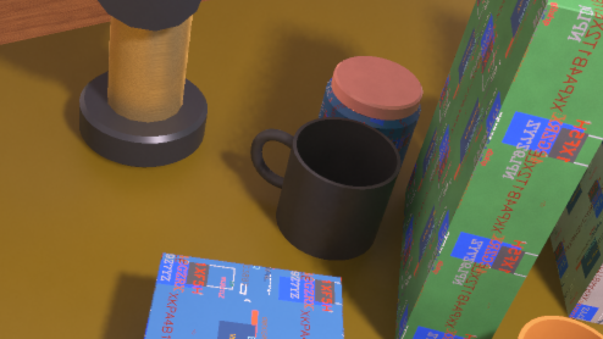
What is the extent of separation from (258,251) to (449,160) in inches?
6.98

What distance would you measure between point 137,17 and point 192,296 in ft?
0.720

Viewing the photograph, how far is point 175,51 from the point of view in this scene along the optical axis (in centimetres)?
61.6

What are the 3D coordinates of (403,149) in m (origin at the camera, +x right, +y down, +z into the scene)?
(0.090, -0.018, 0.674)

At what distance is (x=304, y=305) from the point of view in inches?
19.71

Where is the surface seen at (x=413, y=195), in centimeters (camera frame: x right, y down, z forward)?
(9.5, 2.2, 65.0)

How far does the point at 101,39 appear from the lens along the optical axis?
0.795 metres

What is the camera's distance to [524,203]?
1.495ft

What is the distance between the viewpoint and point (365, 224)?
60.2cm

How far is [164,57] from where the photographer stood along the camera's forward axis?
2.011 ft

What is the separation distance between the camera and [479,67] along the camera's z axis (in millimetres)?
502

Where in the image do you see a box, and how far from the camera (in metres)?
(518, 120), 0.420 metres

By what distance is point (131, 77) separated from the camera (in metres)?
0.621
